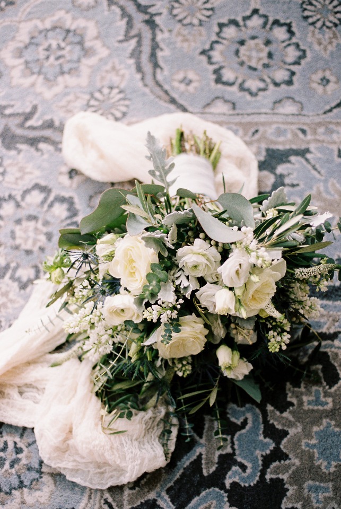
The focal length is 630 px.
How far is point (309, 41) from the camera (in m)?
1.250
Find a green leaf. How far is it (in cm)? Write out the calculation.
Location: (159, 161)
Opposite edges: (148, 131), (167, 191)
Span in pixels = sqrt((167 - 148)^2 + (191 - 131)^2) = 63 px
True span: about 8.0 cm
Depth = focal length * true span / span in pixels = 630 * 8.0 / 63 = 80.0 cm
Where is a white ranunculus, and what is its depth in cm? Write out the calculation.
Location: (132, 263)
Opposite edges: (132, 236), (132, 294)
Span in pixels = 294 - 236 = 58 px
True span: about 6.8 cm
Depth = focal length * true span / span in pixels = 630 * 6.8 / 58 = 73.9 cm
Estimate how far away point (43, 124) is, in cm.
122.1
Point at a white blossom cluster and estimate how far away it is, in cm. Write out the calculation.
Location: (93, 331)
Opposite edges: (79, 310), (108, 352)
Span in pixels = sqrt((108 - 79)^2 + (352 - 310)^2) = 51 px
True span: about 6.8 cm
Depth = focal length * true span / span in pixels = 630 * 6.8 / 51 = 84.0 cm
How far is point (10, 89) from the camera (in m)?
1.259
